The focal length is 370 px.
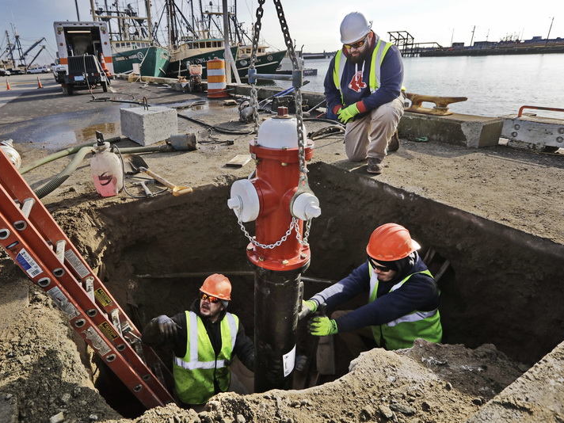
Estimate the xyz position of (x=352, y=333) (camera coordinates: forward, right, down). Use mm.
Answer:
(3678, 702, 1218)

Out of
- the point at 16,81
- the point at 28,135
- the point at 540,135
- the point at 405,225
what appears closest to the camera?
the point at 405,225

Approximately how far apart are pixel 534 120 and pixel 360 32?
9.88 feet

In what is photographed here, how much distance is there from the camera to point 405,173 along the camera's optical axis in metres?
4.26

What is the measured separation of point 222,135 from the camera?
6309 mm

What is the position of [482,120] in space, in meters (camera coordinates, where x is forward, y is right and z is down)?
(5.33, 2.85, -1.30)

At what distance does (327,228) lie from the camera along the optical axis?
4.45 meters

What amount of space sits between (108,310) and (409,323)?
2219 millimetres

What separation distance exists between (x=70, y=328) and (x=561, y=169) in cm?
523

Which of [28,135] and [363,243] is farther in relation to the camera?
[28,135]

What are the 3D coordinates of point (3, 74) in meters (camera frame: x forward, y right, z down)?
(31.59, -24.47, -12.00)

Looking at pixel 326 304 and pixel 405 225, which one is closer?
pixel 326 304

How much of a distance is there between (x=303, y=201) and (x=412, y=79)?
3061 cm

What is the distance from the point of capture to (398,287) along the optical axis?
9.13ft

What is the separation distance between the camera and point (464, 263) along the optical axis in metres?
3.35

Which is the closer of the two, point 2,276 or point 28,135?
point 2,276

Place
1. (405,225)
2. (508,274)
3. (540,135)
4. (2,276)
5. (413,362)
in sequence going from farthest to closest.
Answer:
(540,135) → (405,225) → (508,274) → (2,276) → (413,362)

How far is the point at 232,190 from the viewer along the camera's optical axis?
204cm

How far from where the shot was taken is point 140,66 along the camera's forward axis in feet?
70.9

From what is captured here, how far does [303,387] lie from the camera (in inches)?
128

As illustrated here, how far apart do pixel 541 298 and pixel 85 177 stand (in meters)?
4.74

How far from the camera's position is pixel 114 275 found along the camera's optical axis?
12.1ft

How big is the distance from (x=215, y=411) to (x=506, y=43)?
69229mm
